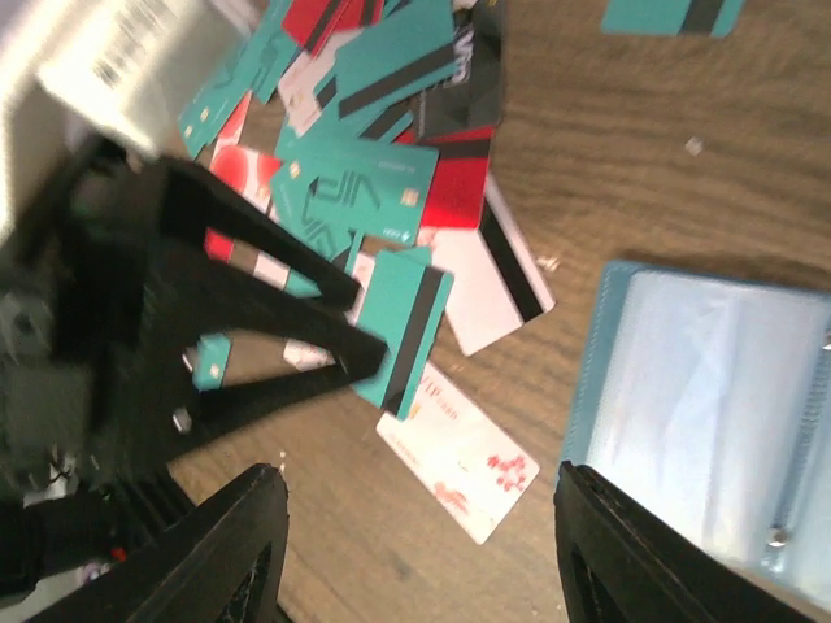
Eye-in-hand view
Q: Locate the pale pocketed card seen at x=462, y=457 first; is the card holder seen at x=699, y=409 on its left or right side in the image?
A: right
Q: Would the pale pocketed card be too wide for fingers opened to 5 centimetres? Reply YES or NO.
A: YES
